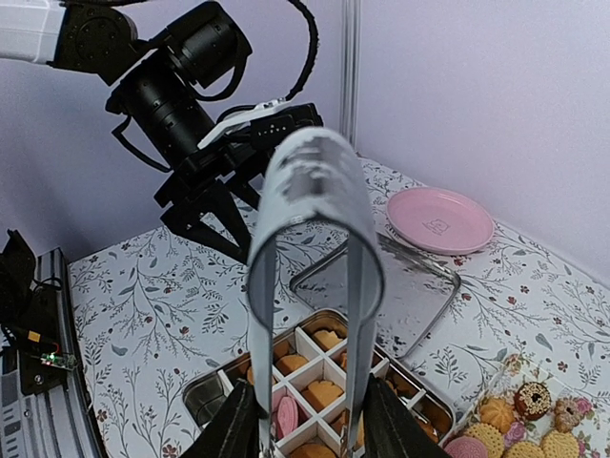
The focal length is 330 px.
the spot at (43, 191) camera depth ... 44 centimeters.
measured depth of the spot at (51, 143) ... 42 centimeters.
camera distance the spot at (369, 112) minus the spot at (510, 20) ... 35 centimeters.
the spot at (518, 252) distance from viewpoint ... 48 centimeters.
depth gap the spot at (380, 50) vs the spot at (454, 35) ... 15 centimeters.
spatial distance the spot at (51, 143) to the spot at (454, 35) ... 75 centimeters.
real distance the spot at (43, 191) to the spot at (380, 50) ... 75 centimeters.
